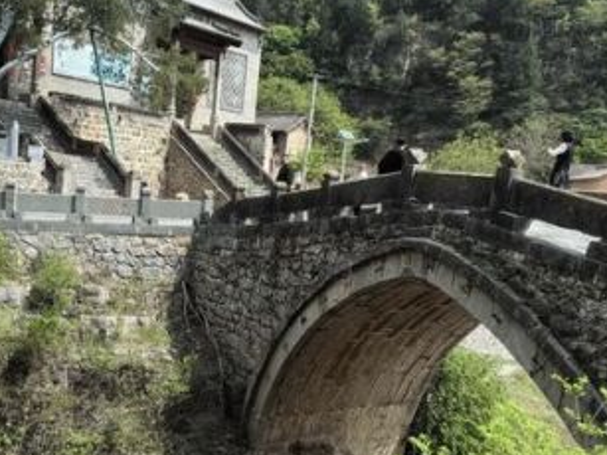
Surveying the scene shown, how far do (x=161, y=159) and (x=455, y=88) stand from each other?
1668 inches

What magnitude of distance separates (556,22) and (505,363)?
47522mm

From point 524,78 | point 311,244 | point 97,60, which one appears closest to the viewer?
point 311,244

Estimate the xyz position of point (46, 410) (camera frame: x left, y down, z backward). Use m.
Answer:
(4.85, 3.45, -11.73)

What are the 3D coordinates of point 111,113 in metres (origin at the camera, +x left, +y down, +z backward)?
(6.31, -3.69, -21.21)

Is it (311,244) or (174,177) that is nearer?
(311,244)

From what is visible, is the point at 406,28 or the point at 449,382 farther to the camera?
the point at 406,28

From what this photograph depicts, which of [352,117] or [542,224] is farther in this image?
[352,117]

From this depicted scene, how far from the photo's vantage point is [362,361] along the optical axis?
13.7m

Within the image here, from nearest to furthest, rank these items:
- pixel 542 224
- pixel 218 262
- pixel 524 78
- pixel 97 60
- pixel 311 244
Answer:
1. pixel 542 224
2. pixel 311 244
3. pixel 218 262
4. pixel 97 60
5. pixel 524 78

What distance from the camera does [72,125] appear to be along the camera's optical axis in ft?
66.4

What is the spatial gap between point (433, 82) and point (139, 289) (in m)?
51.5

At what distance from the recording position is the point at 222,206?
49.2 feet

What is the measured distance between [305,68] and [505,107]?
17598 millimetres

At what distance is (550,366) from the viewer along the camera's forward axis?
7.74 metres

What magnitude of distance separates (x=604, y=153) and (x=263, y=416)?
4300 cm

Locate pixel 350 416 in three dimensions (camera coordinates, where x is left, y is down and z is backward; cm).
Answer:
(-103, 430, -1495)

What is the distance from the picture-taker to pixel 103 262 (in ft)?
47.6

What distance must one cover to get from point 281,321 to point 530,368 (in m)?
5.63

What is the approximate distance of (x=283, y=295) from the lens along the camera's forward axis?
12737 mm

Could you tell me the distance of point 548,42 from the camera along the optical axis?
6091 cm

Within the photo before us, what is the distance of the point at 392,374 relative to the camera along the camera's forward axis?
14675 mm

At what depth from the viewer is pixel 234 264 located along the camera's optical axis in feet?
46.7
